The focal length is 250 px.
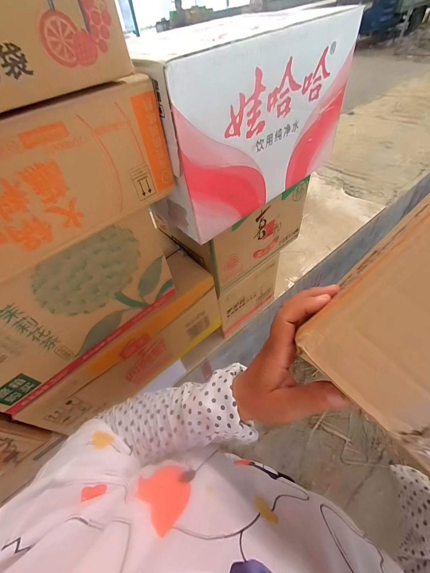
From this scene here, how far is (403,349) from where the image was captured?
16.2 centimetres

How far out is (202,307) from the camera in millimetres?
558

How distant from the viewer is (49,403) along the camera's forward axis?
405mm

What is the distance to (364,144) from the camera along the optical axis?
1.428m

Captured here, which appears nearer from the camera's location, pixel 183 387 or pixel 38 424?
pixel 183 387

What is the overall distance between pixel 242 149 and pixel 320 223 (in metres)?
0.825

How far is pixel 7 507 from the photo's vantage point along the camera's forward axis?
0.205 meters

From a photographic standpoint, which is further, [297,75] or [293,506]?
[297,75]

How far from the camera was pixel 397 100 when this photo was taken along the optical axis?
1.760m

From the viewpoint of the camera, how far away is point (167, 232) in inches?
23.87

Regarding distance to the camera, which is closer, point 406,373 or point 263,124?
point 406,373

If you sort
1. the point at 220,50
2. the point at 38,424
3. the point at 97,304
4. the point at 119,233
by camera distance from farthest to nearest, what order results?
the point at 38,424, the point at 97,304, the point at 119,233, the point at 220,50

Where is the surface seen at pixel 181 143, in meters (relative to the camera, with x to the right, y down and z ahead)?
(-0.039, -0.170, 0.292)

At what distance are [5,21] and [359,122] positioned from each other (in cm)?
202.0

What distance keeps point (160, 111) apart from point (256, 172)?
181 mm

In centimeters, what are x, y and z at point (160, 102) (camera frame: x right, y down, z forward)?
(-5.9, -20.1, 26.8)

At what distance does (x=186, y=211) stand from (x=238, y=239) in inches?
6.57

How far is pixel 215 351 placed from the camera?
2.465ft

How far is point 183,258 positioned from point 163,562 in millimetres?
471

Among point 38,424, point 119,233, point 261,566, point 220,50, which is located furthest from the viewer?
point 38,424

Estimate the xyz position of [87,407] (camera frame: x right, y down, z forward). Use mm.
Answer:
(-246, 233, 473)

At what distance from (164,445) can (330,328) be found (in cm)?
24.6

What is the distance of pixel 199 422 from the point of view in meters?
0.286
